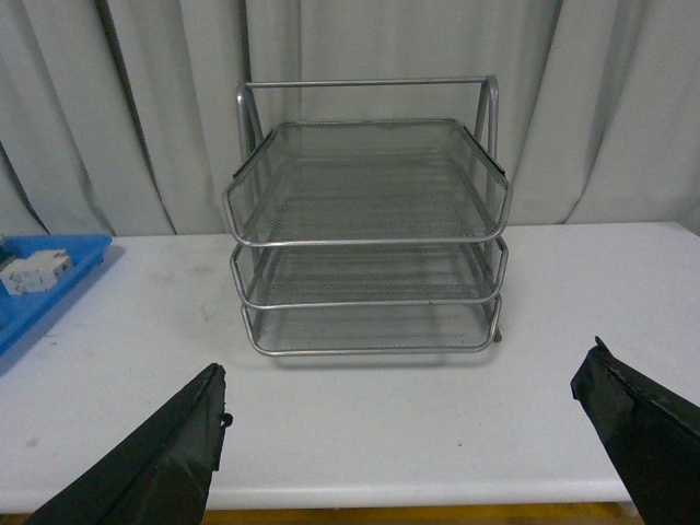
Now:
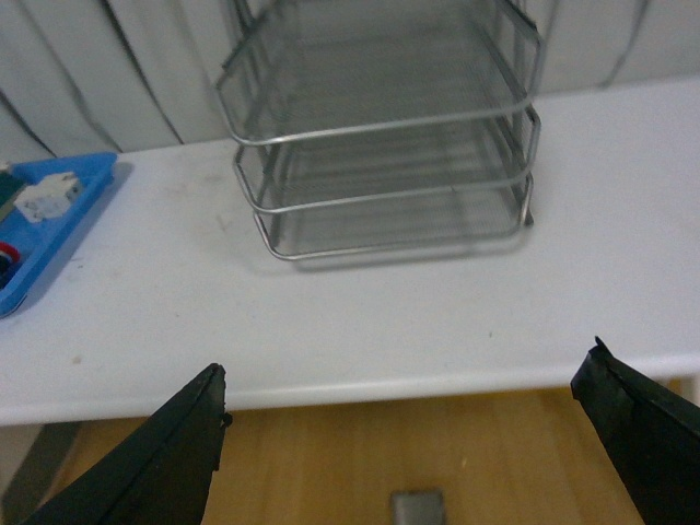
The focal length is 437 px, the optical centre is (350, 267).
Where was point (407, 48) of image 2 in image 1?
[393, 175]
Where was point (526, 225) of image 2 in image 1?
[495, 341]
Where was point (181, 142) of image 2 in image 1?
[174, 233]
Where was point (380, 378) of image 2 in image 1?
[350, 484]
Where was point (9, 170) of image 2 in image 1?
[1, 241]
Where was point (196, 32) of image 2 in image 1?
[208, 141]
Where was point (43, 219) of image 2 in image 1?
[24, 292]
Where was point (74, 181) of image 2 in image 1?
[65, 258]
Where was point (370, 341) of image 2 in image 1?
[342, 444]
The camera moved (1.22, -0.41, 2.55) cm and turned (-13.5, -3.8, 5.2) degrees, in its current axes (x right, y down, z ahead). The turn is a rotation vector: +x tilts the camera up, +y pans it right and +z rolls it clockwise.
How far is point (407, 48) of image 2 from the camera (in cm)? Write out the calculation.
In image 1: (393, 175)
Lens distortion: small
Without the rotation = (393, 175) rotated by (13.5, 3.8, -5.2) degrees = (413, 53)
Shift in x = 413 - 407 = 6 px, too small to triangulate
Estimated depth ≈ 60.3 cm
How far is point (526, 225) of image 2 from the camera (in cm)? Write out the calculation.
In image 1: (495, 341)
Lens distortion: small
Without the rotation = (495, 341) rotated by (13.5, 3.8, -5.2) degrees = (528, 223)
Shift in x = 528 - 526 = 2 px, too small to triangulate
Estimated depth ≈ 46.3 cm
